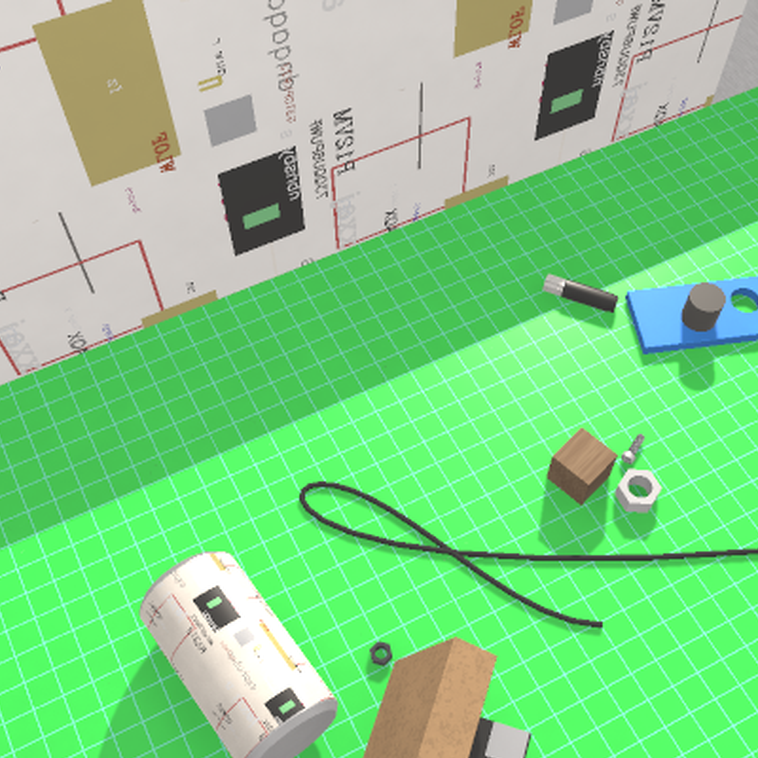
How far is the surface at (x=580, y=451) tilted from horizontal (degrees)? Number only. 0
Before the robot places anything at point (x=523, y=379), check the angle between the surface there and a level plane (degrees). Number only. 0
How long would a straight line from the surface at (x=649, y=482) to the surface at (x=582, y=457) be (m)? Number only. 0.052
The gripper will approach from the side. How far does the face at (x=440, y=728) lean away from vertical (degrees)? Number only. 67
